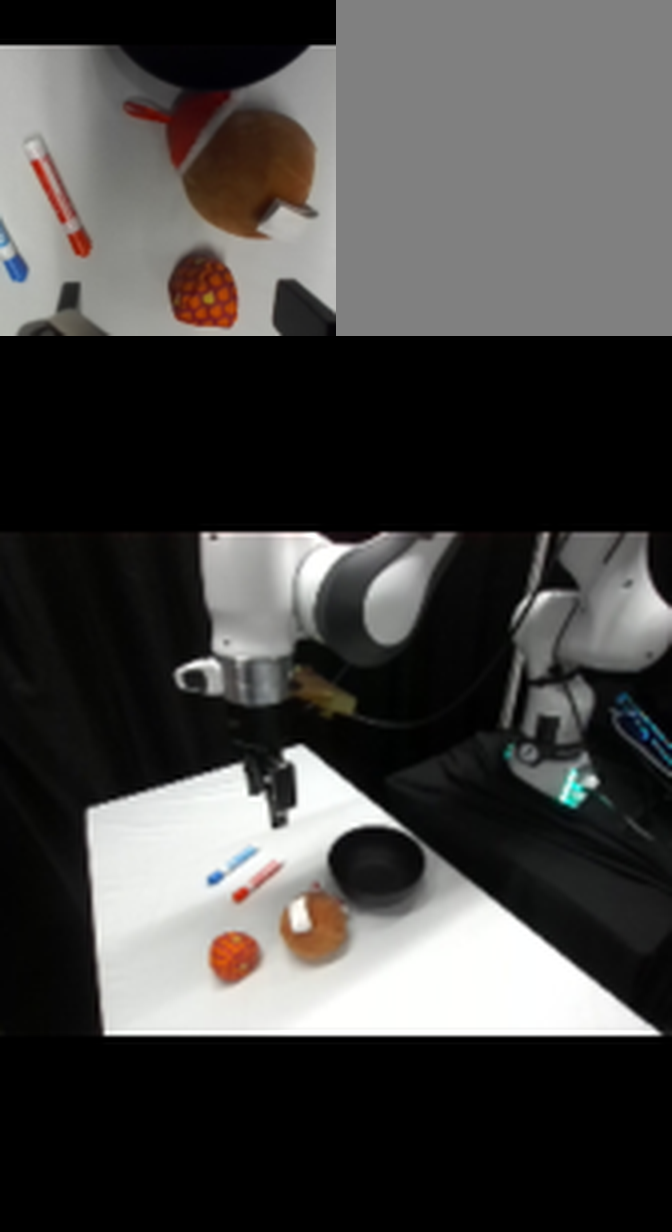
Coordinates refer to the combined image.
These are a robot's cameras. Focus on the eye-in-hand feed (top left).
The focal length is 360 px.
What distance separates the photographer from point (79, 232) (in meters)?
0.342

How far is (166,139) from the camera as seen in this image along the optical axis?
0.348 meters

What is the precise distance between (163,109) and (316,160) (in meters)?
0.150

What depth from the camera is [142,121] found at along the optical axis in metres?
0.342

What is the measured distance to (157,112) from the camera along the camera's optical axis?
336 millimetres

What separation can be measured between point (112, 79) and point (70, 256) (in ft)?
0.571

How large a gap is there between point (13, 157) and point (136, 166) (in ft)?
0.381

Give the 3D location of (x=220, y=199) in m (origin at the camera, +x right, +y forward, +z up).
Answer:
(0.040, 0.296, -0.025)

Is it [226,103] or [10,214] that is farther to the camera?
[10,214]

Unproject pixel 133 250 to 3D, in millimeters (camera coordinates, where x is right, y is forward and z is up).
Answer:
(-34, 362, -83)

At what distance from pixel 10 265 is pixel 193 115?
22.4cm

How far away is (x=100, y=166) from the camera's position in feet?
1.128

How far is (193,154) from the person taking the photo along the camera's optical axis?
0.304m

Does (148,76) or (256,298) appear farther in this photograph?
(256,298)

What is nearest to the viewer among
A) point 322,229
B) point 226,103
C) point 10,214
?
point 226,103

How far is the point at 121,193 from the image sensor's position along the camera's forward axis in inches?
13.81

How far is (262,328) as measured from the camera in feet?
1.305
